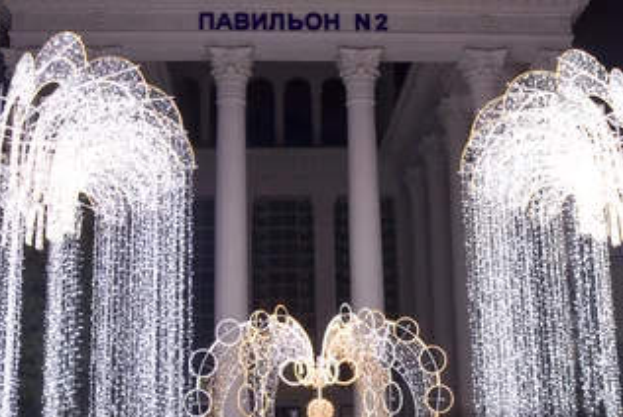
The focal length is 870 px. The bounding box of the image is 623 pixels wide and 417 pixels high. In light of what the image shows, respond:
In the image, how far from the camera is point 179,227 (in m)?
25.8

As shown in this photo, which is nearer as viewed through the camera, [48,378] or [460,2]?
[48,378]

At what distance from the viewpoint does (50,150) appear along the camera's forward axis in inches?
701

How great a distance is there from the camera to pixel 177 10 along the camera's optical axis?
86.6 feet

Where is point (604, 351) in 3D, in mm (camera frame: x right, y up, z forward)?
(7179, -3492, 21135)

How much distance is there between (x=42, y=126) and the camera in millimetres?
17013

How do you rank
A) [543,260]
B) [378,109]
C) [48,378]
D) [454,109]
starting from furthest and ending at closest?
[378,109] > [454,109] > [543,260] > [48,378]

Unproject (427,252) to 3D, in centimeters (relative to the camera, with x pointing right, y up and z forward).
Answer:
(461, -177, 3456)

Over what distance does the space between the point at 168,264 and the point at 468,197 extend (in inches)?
356

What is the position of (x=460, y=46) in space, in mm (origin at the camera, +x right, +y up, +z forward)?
(4505, 4868, 26617)

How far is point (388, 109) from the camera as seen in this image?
40.1 metres

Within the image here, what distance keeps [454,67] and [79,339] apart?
15.1 metres

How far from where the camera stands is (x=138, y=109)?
62.0 feet

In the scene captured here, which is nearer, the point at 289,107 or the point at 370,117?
the point at 370,117

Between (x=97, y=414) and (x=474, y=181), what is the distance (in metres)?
11.6

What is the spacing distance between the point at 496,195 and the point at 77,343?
1416 cm

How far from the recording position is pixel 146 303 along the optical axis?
2324 centimetres

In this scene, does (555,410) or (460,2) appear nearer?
(555,410)

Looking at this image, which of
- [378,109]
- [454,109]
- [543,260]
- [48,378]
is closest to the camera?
[48,378]

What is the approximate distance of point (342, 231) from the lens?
128 feet

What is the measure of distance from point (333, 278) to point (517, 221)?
1456 centimetres

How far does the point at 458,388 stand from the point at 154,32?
14.6 meters

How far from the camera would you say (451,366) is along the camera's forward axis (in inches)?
1178
